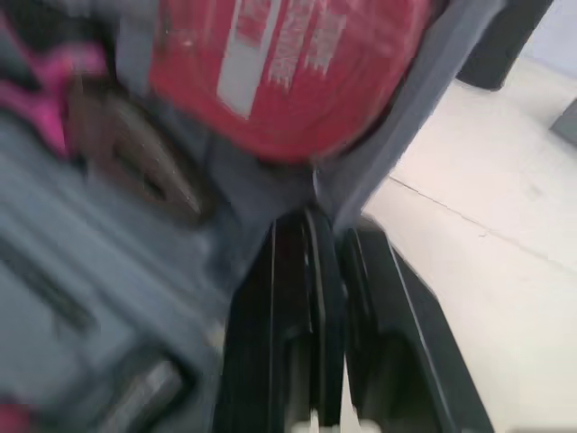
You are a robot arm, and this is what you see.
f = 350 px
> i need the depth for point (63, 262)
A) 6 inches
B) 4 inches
B
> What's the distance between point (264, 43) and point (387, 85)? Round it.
1 inch.
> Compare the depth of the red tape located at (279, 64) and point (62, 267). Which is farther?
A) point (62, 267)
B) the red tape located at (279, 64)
A
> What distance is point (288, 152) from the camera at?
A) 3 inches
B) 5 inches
A
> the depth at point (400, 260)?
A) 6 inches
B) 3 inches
B
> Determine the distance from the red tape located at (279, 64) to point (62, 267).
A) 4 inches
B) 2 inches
A
